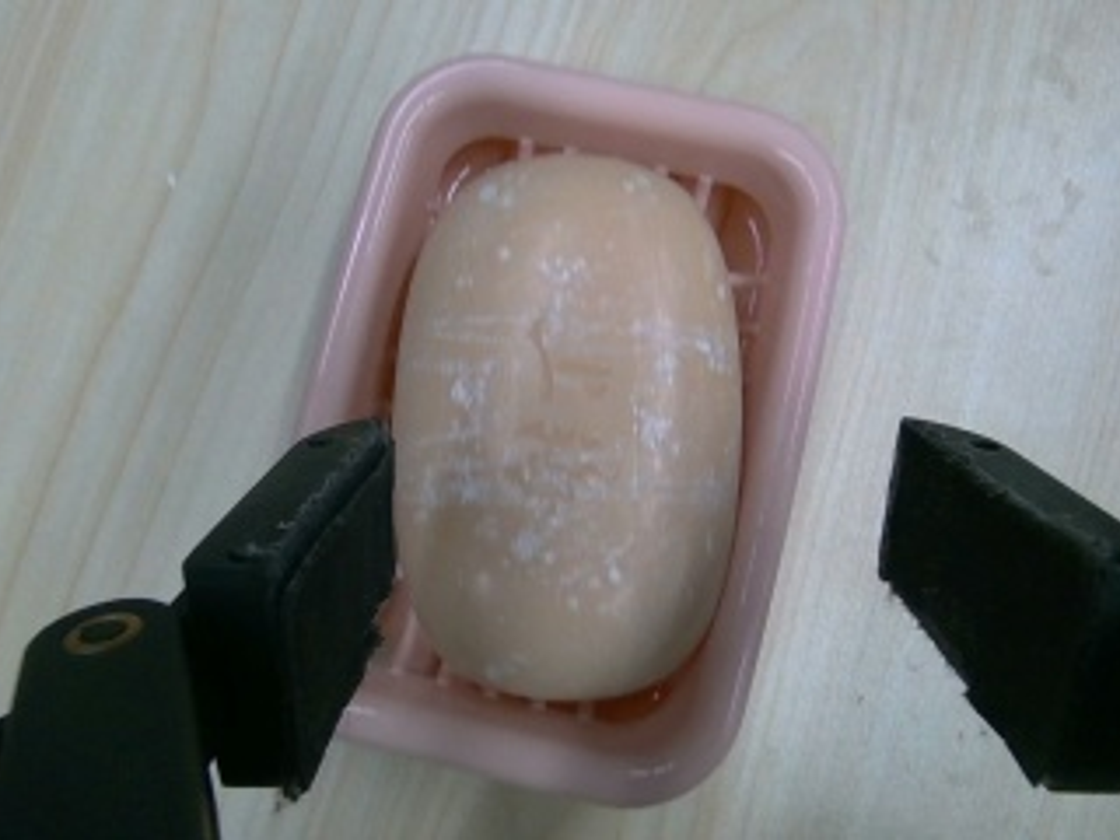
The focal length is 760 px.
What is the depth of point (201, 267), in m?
0.168
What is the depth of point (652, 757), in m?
0.125
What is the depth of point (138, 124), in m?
0.172
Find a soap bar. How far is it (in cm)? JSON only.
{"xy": [565, 376], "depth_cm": 11.7}
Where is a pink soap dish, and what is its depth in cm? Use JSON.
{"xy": [621, 750], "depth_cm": 12.7}
